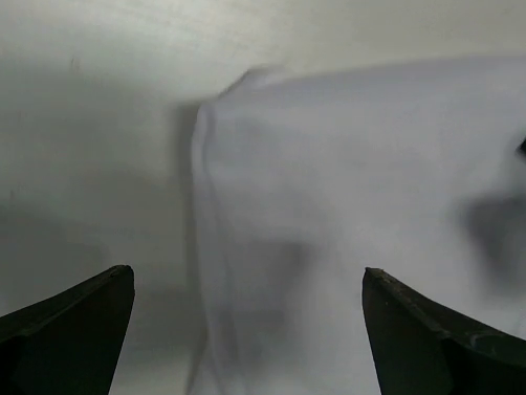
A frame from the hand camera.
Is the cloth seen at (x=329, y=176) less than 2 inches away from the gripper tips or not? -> no
